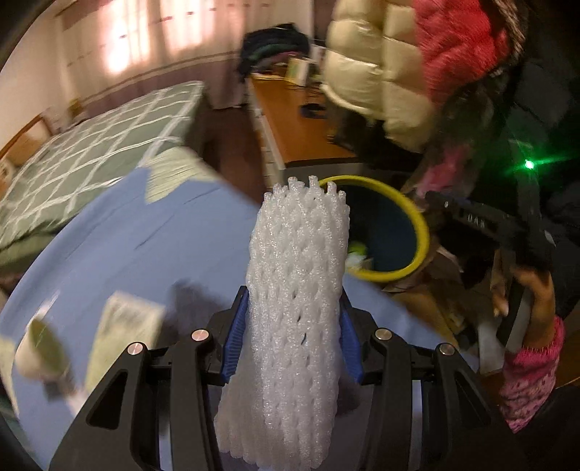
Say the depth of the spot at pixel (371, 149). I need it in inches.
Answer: roughly 20.0 inches
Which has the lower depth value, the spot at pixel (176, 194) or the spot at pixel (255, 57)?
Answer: the spot at pixel (176, 194)
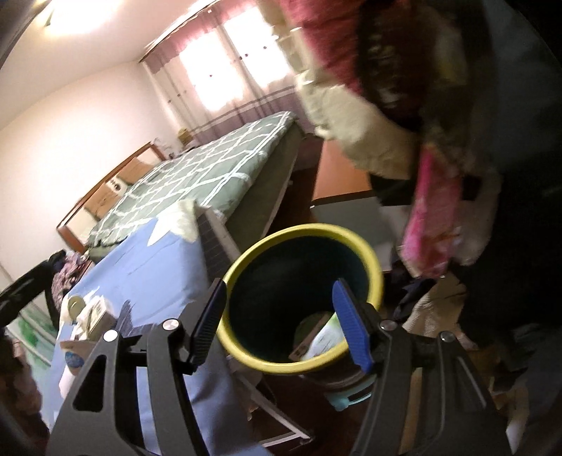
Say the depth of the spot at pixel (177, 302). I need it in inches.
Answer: roughly 10.5 inches
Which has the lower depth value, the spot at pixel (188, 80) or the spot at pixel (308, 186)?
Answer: the spot at pixel (308, 186)
